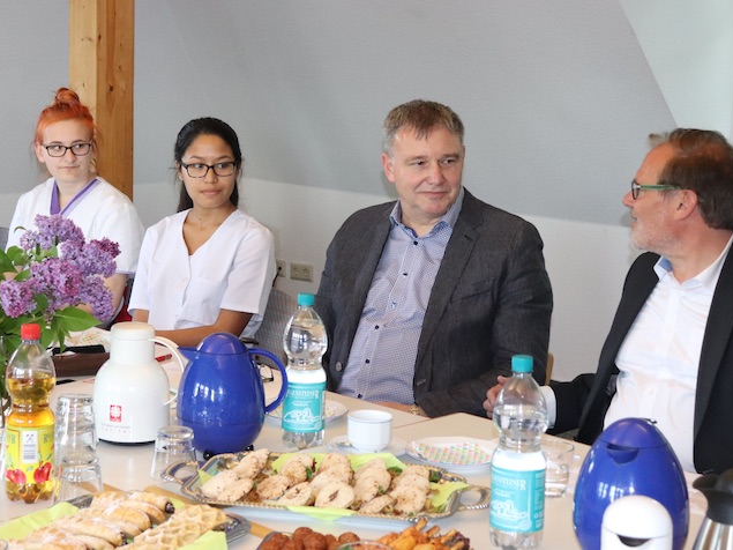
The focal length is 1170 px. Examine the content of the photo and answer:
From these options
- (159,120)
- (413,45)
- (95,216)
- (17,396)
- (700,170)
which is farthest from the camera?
(159,120)

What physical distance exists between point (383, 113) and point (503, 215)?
2.23 meters

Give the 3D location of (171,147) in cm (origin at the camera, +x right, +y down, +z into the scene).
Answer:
(-102, -67, 608)

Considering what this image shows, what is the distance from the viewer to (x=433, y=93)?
4766 mm

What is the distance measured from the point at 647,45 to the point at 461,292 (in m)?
1.47

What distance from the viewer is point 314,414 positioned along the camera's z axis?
2101 millimetres

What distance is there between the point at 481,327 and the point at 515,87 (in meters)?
1.79

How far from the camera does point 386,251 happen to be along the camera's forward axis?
10.0 ft

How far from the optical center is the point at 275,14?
5.12 m

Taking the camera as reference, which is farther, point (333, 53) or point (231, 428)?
point (333, 53)

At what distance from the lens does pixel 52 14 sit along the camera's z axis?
5363 mm

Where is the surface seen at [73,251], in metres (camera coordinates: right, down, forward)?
(-0.53, -0.04, 2.09)

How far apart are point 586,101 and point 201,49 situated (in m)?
2.24

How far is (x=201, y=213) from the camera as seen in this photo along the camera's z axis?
3462mm

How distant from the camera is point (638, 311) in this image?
2.57 m

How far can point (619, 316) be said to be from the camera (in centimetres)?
261

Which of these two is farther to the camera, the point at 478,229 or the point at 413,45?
the point at 413,45

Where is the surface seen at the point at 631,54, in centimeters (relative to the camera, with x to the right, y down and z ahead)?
(88, -73, 395)

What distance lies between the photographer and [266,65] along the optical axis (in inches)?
214

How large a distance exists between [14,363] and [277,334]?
1.41 metres

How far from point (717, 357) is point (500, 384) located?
0.45 metres

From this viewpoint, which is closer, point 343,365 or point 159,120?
point 343,365

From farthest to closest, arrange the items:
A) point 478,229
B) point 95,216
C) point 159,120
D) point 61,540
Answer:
point 159,120
point 95,216
point 478,229
point 61,540
